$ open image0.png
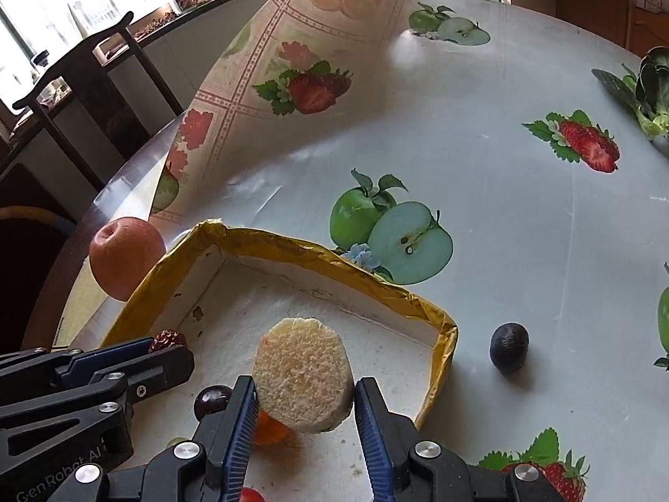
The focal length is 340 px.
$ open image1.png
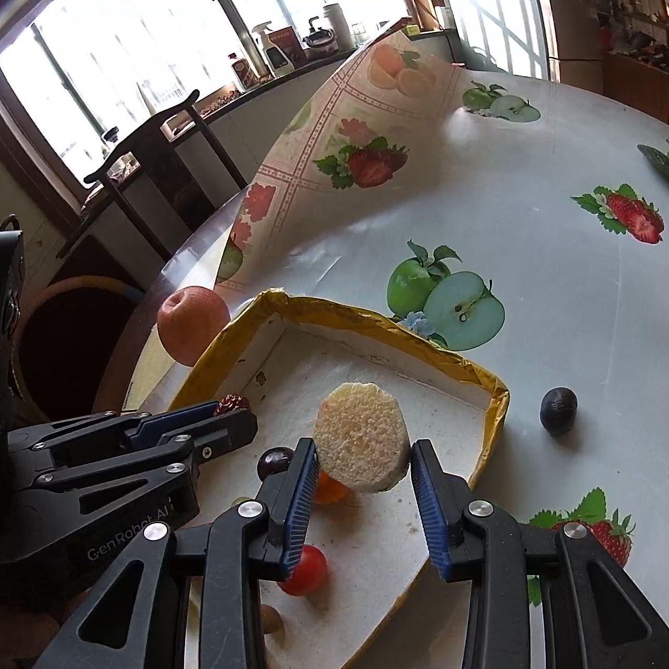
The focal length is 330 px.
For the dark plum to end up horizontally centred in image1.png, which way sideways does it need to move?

left

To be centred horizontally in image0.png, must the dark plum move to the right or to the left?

left

